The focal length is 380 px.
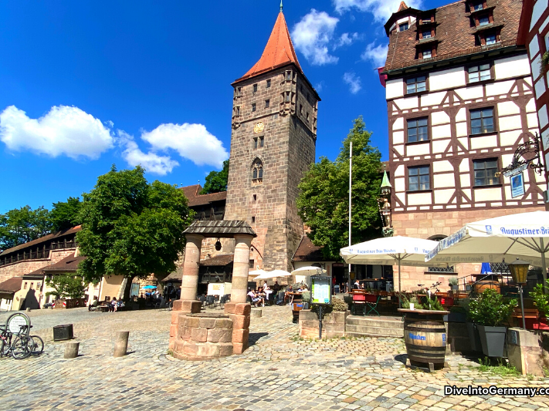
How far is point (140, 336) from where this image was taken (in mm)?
12459

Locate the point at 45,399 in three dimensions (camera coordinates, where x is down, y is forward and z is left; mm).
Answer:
(3344, 6479, 3945)

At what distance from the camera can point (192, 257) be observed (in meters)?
10.8

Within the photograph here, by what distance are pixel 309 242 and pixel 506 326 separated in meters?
27.1

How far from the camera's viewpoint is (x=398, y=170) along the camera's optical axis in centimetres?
1894

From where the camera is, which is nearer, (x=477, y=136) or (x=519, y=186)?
(x=519, y=186)

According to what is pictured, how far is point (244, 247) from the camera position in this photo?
10.5 m

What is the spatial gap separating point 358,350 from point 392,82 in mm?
16016

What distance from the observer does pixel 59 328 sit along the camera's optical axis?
1264 cm

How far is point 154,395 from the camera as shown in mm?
6118

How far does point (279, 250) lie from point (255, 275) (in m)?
6.84

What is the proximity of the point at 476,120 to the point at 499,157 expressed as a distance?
2.14 m

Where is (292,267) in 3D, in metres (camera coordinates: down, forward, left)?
(5.29, 31.92, -1.49)

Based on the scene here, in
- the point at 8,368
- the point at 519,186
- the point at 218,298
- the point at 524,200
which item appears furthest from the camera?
the point at 218,298

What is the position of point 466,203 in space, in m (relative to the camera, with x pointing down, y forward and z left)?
(-0.10, 17.32, -8.79)

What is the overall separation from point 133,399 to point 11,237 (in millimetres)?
65539

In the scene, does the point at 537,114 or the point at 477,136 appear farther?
the point at 477,136

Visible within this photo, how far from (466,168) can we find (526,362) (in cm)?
1355

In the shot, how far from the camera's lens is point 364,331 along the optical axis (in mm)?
9916

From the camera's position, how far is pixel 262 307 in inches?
830

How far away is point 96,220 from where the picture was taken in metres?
25.3

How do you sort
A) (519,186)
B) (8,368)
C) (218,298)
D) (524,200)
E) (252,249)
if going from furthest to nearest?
(252,249) → (218,298) → (524,200) → (519,186) → (8,368)

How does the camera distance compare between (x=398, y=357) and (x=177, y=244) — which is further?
(x=177, y=244)
